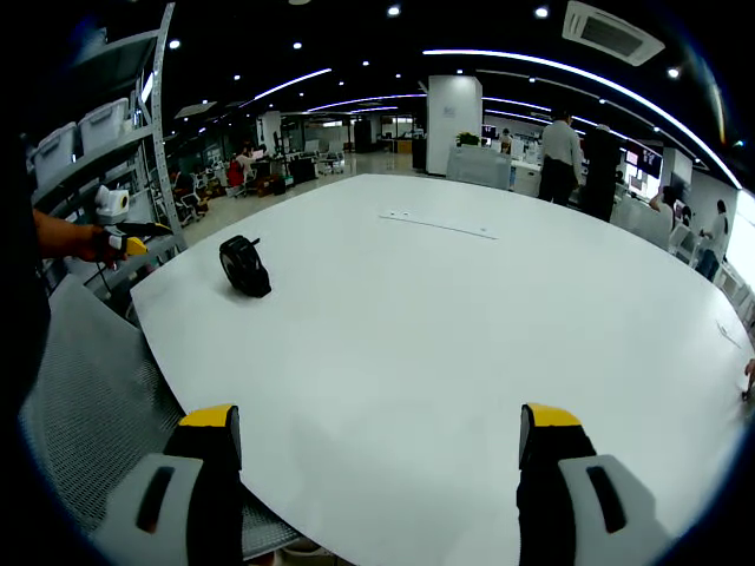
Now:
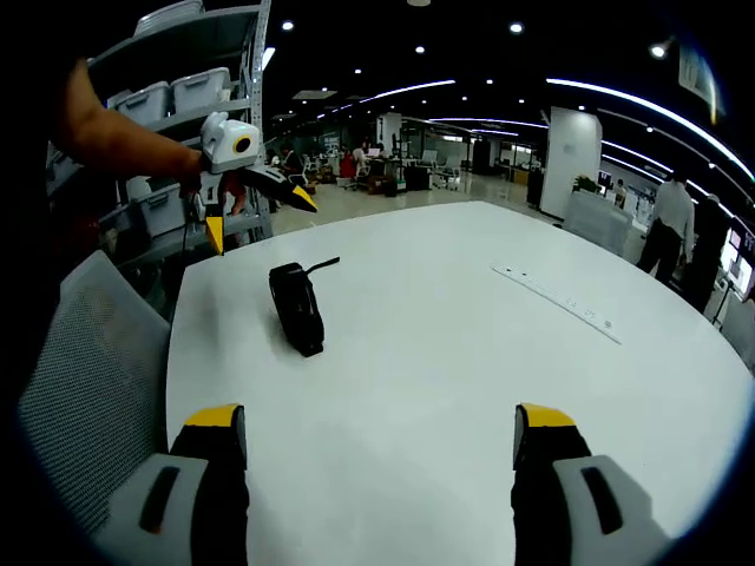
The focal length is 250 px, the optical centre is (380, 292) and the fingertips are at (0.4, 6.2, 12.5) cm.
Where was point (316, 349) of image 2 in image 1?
[266, 289]
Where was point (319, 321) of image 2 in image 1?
[264, 271]
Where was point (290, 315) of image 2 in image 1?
[243, 272]
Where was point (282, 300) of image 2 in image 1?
[236, 261]
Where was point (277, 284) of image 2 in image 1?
[229, 253]
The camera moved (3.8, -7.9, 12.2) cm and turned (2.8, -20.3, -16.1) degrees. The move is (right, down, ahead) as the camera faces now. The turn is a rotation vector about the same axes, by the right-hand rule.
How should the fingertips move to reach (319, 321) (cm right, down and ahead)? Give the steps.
Match in image 1: (264, 271)
Lens distortion: too large to triangulate
Estimated depth ≈ 27.8 cm
Right of the camera ≈ -7.0 cm
Down from the camera ≈ 3.3 cm
Offset = (right, down, depth) - fingertips = (-7.0, 3.3, 27.8) - (0.4, 6.2, 12.5) = (-7.4, -2.9, 15.3) cm
Between the fingers? no
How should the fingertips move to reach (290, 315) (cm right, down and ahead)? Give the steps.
Match in image 1: (243, 272)
Lens distortion: too large to triangulate
Estimated depth ≈ 26.1 cm
Right of the camera ≈ -9.9 cm
Down from the camera ≈ 2.5 cm
Offset = (right, down, depth) - fingertips = (-9.9, 2.5, 26.1) - (0.4, 6.2, 12.5) = (-10.3, -3.7, 13.6) cm
Between the fingers? no
